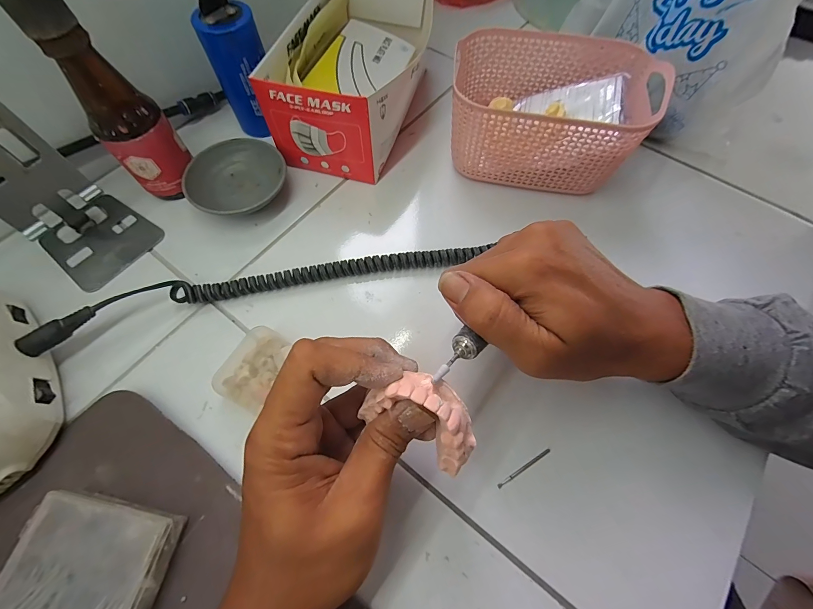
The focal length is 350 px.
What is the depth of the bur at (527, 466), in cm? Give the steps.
Edge pixels: (497, 487), (550, 449)
True size: about 4.4 cm
Apparent size = sqrt((550 - 497)^2 + (487 - 449)^2) = 65 px
Depth = focal length * true size / apparent size = 350 * 4.4 / 65 = 23.7 cm
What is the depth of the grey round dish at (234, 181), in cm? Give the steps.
Edge pixels: (183, 176), (286, 176)
True size: about 9.9 cm
Apparent size = 286 - 183 = 103 px
Depth = focal length * true size / apparent size = 350 * 9.9 / 103 = 33.6 cm
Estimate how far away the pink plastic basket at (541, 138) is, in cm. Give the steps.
Edge pixels: (451, 111), (666, 111)
True size: about 20.5 cm
Apparent size = 666 - 451 = 215 px
Depth = focal length * true size / apparent size = 350 * 20.5 / 215 = 33.4 cm
